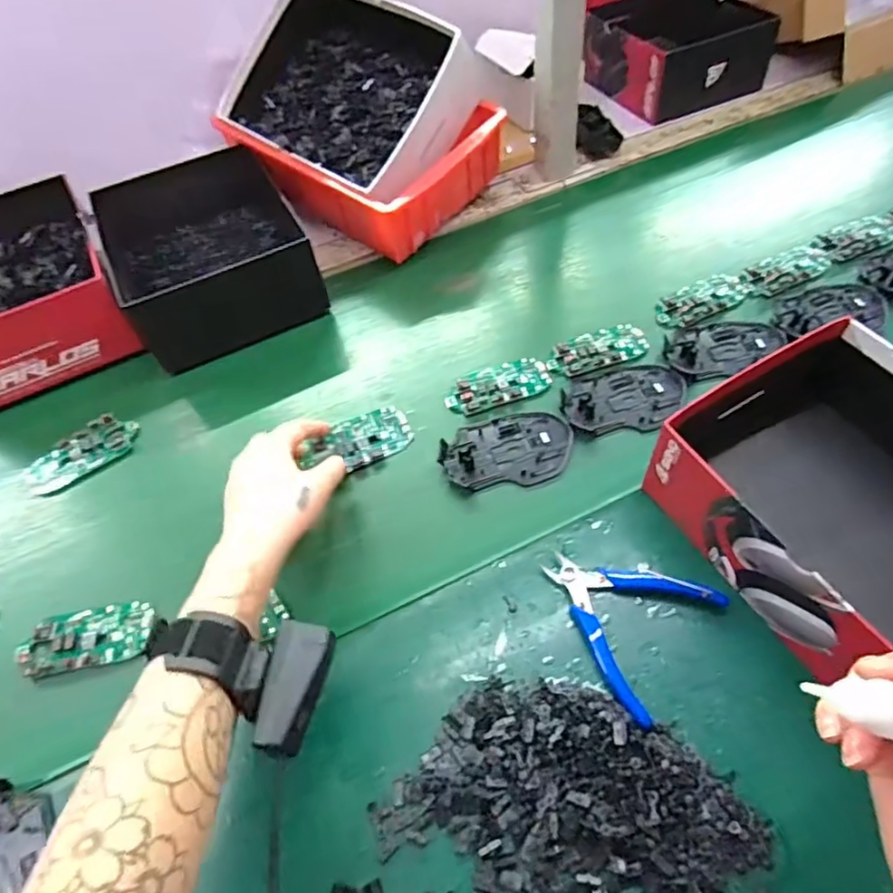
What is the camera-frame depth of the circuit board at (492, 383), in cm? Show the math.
Opposite edges: (444, 402), (550, 370)
Real span across the line of sight ≈ 10.4 cm
Span in pixels = √((550 - 444)² + (402 - 370)²) = 111 px
Focal length ≈ 610 px
Depth = focal length × real span / span in pixels = 610 × 10.4 / 111 = 57.2 cm
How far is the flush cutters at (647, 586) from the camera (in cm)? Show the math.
Opposite edges: (559, 554), (652, 727)
Real span across the line of sight ≈ 14.1 cm
Span in pixels = √((652 - 559)² + (727 - 554)²) = 196 px
Depth = focal length × real span / span in pixels = 610 × 14.1 / 196 = 43.9 cm
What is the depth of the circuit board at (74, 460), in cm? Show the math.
Opposite edges: (25, 485), (138, 422)
Real span across the line of sight ≈ 11.9 cm
Span in pixels = √((138 - 25)² + (485 - 422)²) = 129 px
Depth = focal length × real span / span in pixels = 610 × 11.9 / 129 = 56.3 cm
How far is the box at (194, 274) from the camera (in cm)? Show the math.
Opposite edges: (171, 166), (244, 348)
Real span across the line of sight ≈ 21.1 cm
Span in pixels = √((244 - 171)² + (348 - 166)²) = 196 px
Depth = focal length × real span / span in pixels = 610 × 21.1 / 196 = 65.7 cm
